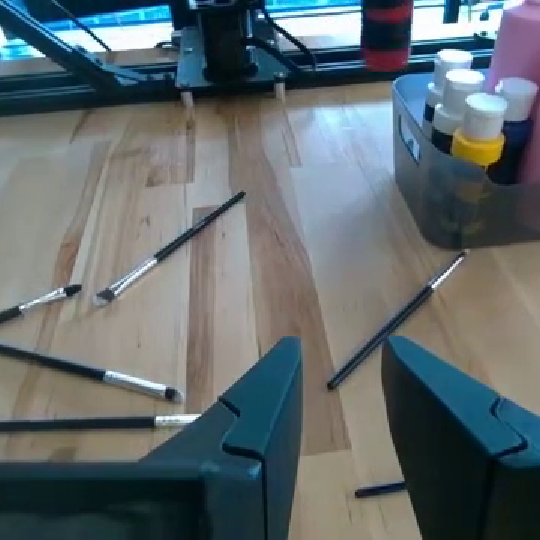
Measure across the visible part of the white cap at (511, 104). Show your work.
True span ≈ 2.9 cm
Edges: (507, 120), (520, 78)
Apparent span = √((520 − 507)² + (120 − 78)²) = 44 px
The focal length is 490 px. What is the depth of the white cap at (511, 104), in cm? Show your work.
Distance from the camera = focal length × true span ÷ apparent span = 490 × 2.9 ÷ 44 = 32.3 cm
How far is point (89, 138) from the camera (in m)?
0.505
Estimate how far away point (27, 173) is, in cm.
45.9
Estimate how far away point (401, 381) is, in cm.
9.0
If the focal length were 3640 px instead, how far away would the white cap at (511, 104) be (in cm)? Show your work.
Distance from the camera = focal length × true span ÷ apparent span = 3640 × 2.9 ÷ 44 = 239.9 cm
